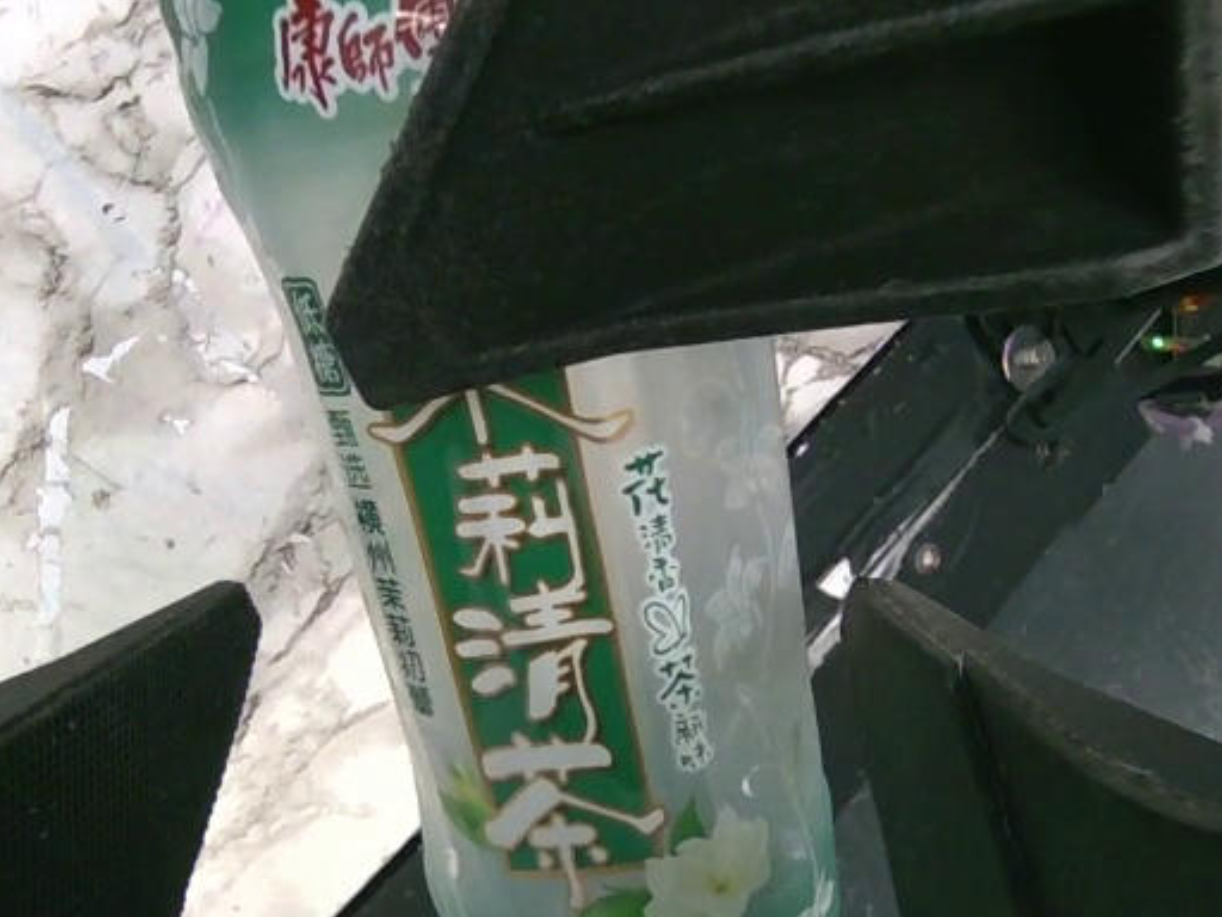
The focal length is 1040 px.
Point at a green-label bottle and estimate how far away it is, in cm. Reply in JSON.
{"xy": [569, 495], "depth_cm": 11.7}
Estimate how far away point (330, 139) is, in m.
0.100
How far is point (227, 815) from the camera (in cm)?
31.9
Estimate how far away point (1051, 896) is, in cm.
8.6
